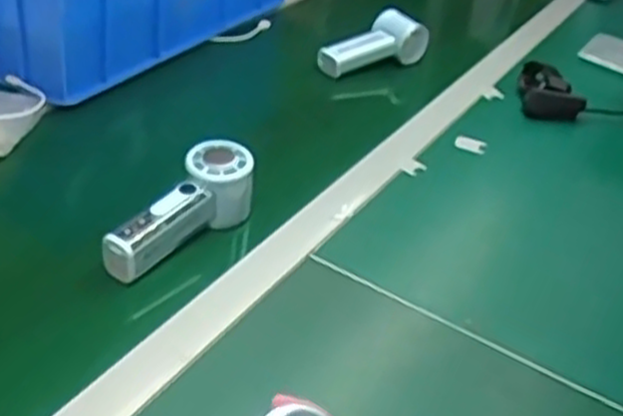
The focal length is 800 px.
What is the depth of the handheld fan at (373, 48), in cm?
103.8
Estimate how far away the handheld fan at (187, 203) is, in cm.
66.4
